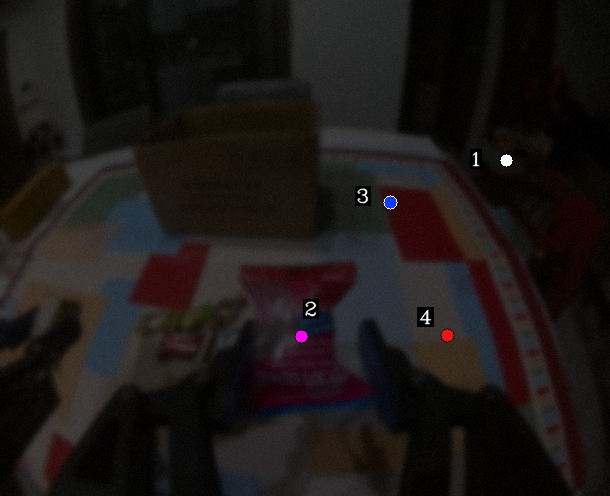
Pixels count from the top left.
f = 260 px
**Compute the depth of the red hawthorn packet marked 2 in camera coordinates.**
93 mm from the camera.

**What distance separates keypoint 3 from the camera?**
It's about 413 mm away.

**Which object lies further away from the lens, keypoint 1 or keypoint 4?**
Looks like keypoint 1.

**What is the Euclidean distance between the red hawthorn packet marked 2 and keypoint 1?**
roughly 2378 mm

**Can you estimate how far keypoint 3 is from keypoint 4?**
Looks like 240 mm.

